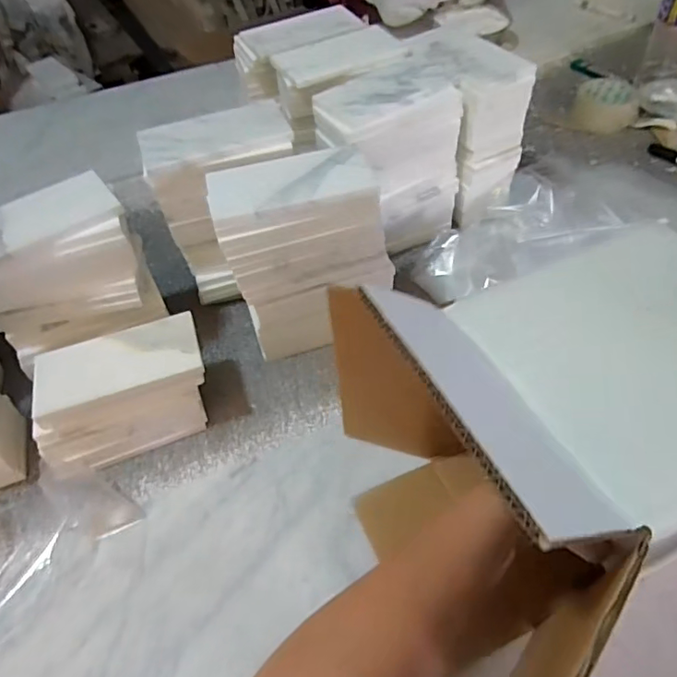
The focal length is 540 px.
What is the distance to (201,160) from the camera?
546 millimetres

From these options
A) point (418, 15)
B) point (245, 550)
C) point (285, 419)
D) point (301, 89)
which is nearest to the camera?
point (245, 550)

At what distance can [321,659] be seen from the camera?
271mm

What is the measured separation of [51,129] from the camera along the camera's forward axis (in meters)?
0.994

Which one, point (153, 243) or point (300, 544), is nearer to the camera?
point (300, 544)

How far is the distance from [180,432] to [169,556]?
4.86 inches

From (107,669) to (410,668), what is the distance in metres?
0.270

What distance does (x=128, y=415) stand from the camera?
0.527m

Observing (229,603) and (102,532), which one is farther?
(102,532)

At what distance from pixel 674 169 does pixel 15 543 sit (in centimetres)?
96.2

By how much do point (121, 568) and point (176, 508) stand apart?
65 mm

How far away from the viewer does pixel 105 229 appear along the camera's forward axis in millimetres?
492

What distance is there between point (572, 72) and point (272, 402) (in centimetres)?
90.2

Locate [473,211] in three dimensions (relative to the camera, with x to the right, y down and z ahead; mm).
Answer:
(183, -171, 734)

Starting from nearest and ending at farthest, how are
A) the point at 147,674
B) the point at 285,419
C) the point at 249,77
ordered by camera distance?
the point at 147,674 < the point at 285,419 < the point at 249,77

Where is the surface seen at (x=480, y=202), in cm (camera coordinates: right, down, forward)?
(18.8, -18.1, 72.2)

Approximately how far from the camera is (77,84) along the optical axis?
1513mm

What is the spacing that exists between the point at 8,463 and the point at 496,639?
18.19 inches

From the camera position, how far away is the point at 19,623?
445 millimetres

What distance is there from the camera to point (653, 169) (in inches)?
32.22

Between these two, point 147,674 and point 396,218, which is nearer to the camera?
point 147,674

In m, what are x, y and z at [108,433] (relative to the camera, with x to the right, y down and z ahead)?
(-0.222, 0.092, 0.524)

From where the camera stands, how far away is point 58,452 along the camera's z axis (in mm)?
505
